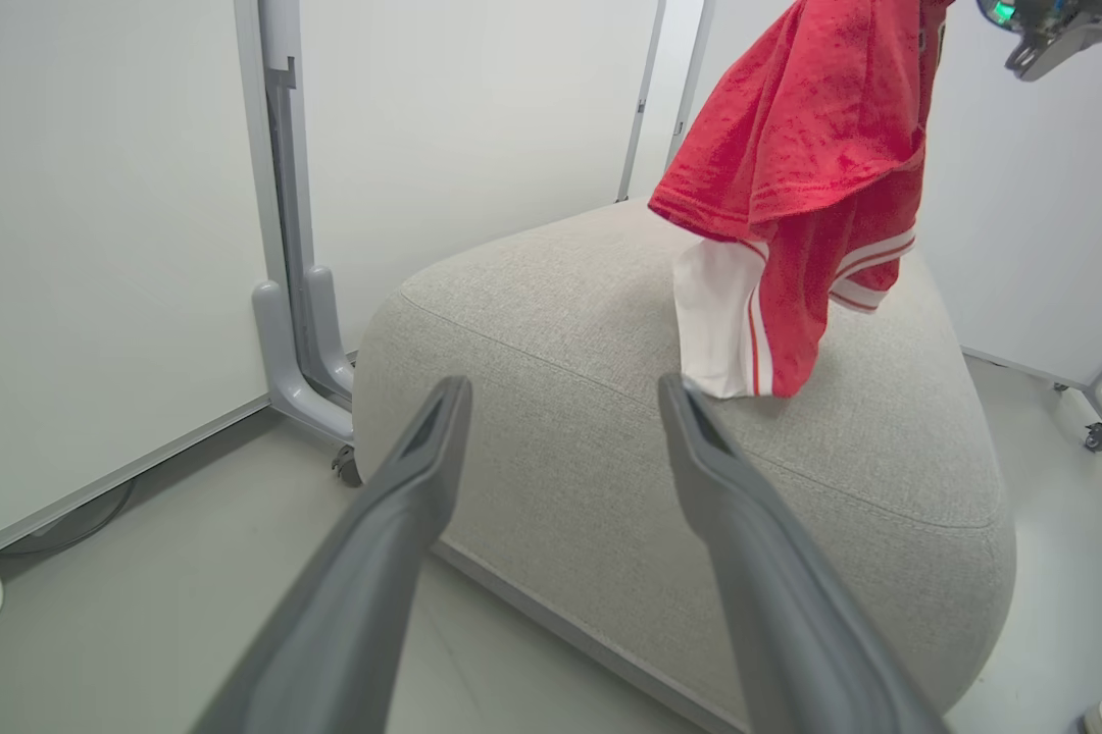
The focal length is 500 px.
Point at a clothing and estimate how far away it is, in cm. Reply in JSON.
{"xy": [791, 181], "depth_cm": 25.8}
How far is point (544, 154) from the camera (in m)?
1.097
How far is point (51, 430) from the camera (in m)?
0.469
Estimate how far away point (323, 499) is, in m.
0.655
